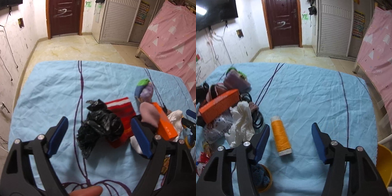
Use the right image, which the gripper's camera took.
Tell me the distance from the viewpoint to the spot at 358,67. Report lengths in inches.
It's 54.1 inches away.

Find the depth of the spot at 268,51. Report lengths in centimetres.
The depth is 224.4 centimetres.

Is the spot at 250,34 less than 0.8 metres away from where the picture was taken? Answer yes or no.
No

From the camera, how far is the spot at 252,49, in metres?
The spot at 252,49 sits about 1.844 metres away.

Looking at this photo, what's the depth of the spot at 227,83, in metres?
0.158 metres, roughly.

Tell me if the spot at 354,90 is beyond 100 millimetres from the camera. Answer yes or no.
Yes

